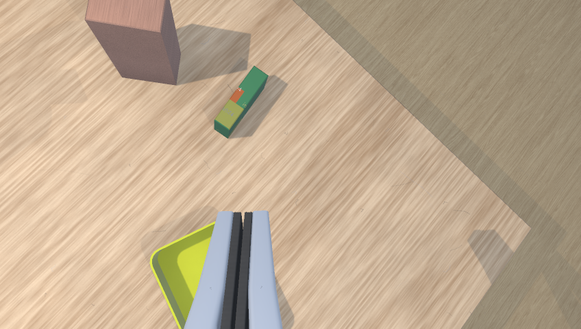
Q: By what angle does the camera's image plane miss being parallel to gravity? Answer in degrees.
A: 77
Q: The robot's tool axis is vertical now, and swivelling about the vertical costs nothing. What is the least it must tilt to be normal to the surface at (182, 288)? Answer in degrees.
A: 0
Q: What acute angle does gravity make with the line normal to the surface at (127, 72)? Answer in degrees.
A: 90
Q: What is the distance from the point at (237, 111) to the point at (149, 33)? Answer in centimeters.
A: 10.4
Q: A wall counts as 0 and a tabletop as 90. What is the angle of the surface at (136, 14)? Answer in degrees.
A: 90
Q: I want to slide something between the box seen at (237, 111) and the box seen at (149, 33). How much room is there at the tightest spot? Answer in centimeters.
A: 5.5
